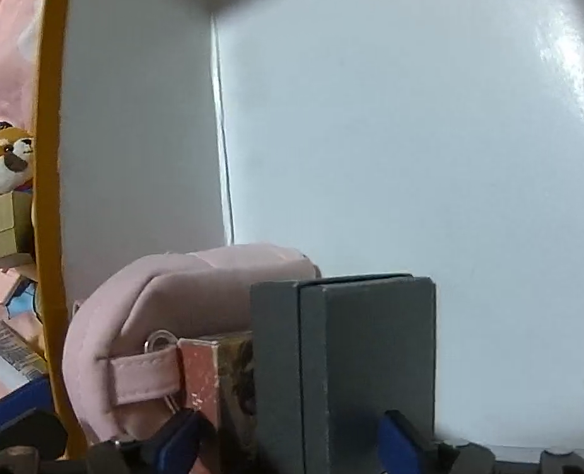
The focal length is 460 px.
The segment joining the surface at (583,443) and the small printed carton at (220,395) has a length of 5 in.
The segment joining the grey box at (363,384) and the surface at (504,183) has a length of 4 in.
The segment joining the surface at (291,268) and the surface at (367,311) has a length of 3 in.
The segment joining the surface at (402,460) and the surface at (462,297) has a length of 4 in.
